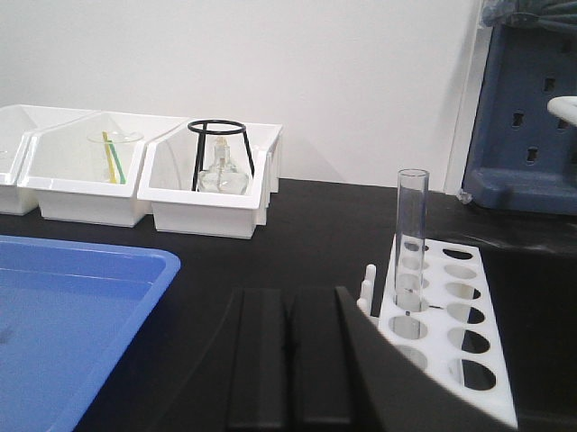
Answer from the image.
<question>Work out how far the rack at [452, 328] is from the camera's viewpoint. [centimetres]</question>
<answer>26.4 centimetres</answer>
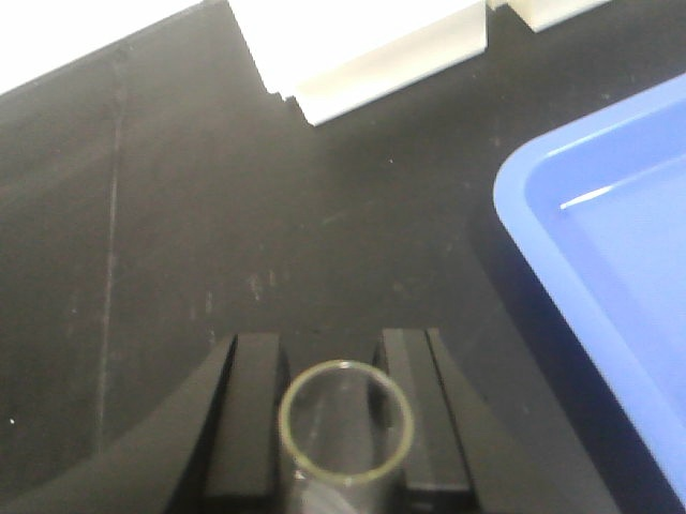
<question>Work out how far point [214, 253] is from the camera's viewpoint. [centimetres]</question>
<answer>33.6 centimetres</answer>
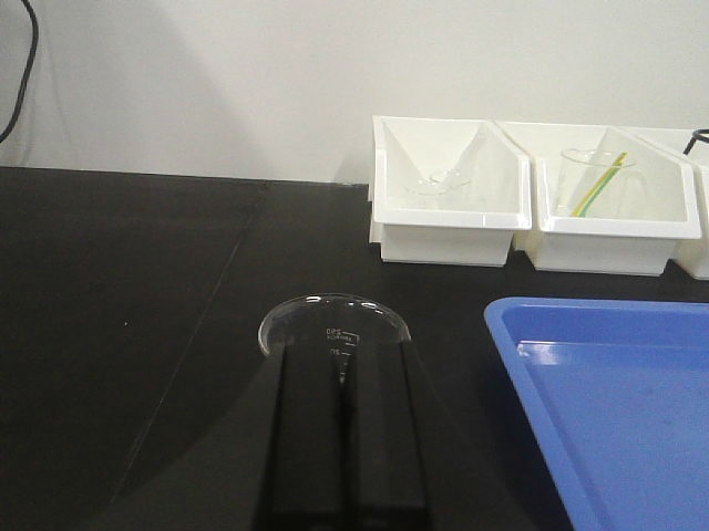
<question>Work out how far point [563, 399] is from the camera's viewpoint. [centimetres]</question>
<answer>38.3 centimetres</answer>
